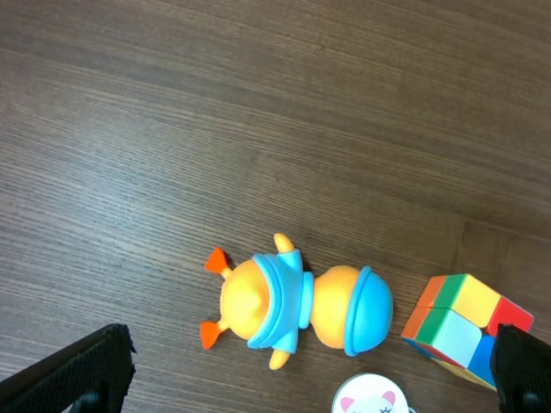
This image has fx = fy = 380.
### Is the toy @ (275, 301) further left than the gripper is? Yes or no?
Yes

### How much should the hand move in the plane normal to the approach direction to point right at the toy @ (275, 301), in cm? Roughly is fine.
Left by 2 cm, down by 7 cm

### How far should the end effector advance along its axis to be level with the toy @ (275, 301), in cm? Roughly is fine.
10 cm

